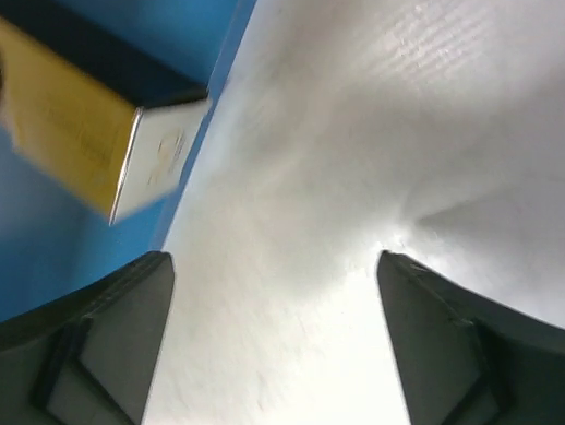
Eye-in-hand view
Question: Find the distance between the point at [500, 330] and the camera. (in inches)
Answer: 3.1

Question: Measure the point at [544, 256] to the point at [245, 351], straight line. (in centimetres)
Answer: 14.6

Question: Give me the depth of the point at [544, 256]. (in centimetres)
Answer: 14.8

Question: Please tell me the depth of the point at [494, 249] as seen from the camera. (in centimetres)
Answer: 15.5

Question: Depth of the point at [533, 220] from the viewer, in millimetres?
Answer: 146

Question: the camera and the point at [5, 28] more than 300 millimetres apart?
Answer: No.

